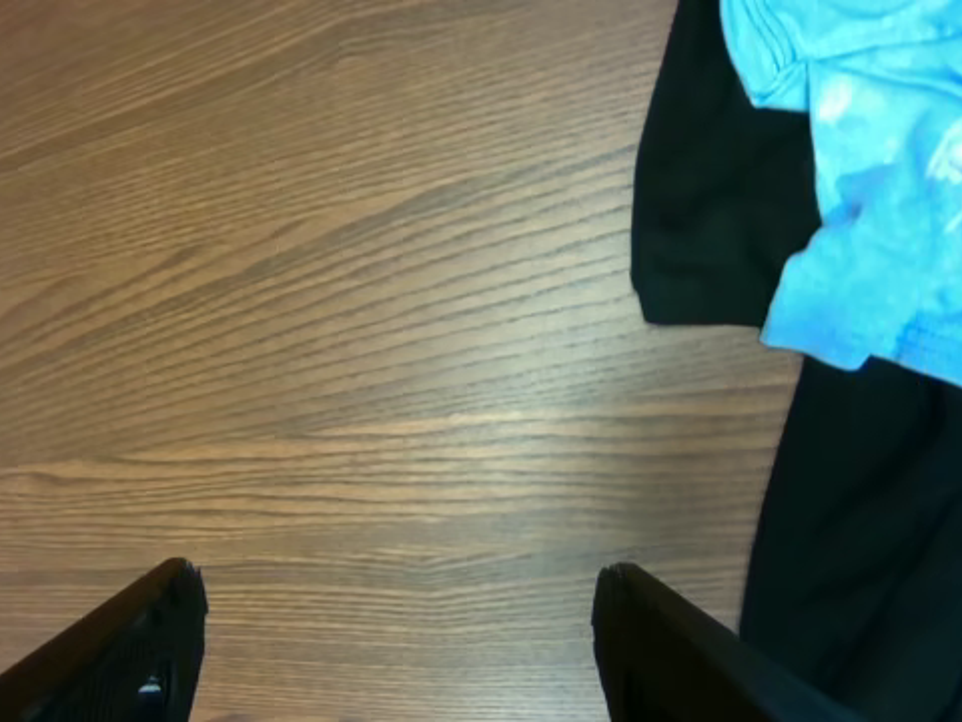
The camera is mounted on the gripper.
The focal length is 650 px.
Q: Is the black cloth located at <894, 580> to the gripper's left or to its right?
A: Right
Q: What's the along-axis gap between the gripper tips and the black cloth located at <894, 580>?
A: ~137 mm
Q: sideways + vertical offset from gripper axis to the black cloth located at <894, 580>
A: 208 mm right / 126 mm down
